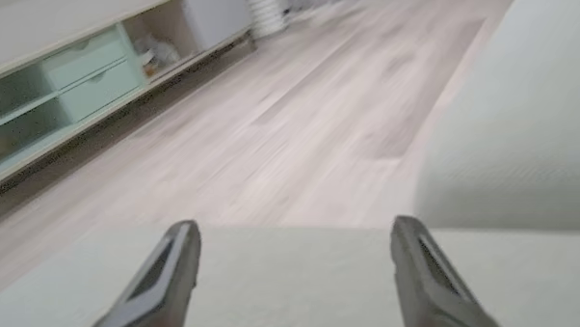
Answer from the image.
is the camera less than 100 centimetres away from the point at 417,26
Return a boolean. false
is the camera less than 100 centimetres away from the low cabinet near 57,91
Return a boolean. false
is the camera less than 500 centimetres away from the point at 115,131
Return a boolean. true
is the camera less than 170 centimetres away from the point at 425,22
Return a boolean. false
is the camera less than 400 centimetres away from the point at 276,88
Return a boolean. true
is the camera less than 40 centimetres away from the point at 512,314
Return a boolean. true
